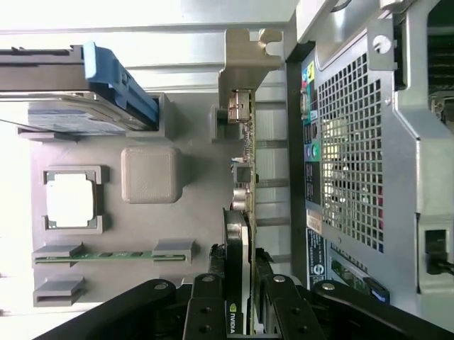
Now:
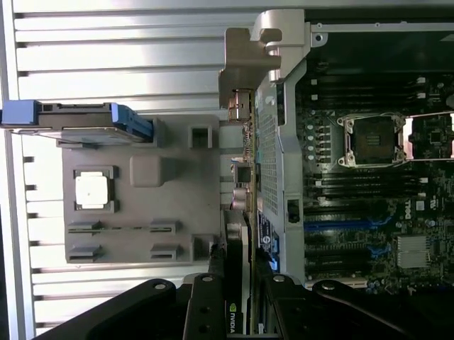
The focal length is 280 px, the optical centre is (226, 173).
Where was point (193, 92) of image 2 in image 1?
[214, 62]
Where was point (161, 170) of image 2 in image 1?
[178, 173]
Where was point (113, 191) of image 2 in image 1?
[101, 202]
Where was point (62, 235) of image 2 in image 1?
[29, 265]
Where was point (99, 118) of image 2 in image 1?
[63, 74]
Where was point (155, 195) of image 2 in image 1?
[161, 208]
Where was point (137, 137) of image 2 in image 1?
[135, 121]
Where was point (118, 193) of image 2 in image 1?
[108, 205]
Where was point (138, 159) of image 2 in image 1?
[137, 155]
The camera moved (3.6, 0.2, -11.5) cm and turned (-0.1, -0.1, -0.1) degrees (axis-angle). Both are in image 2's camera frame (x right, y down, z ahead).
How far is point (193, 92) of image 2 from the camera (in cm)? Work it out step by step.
Same point in image 1: (214, 62)
Lens distortion: small
With the camera's turn undone = (214, 62) rotated by (0.1, 0.1, 0.1) degrees = (215, 61)
Shift in y = 61 − 92 = -31 px
Pixels from centre = 61 − 173 = -112 px
Depth = (focal length × move down − pixels from centre × move ahead) ÷ shift = (280 × 0.2 − (-112) × (-11.5)) ÷ (-31) = (56 − 1288) ÷ (-31) = -1232 ÷ (-31) = 39.7 cm
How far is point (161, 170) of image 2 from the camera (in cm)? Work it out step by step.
Same point in image 1: (178, 173)
Lens distortion: small
With the camera's turn undone = (178, 173) rotated by (0.1, 0.1, 0.1) degrees = (179, 172)
Shift in x = 179 − 161 = 18 px
Pixels from centre = 179 − 226 = -47 px
Depth = (focal length × move right − pixels from centre × move ahead) ÷ shift = (280 × 3.6 − (-47) × (-11.5)) ÷ 18 = (1008 − 540.5) ÷ 18 = 467.5 ÷ 18 = 26.0 cm
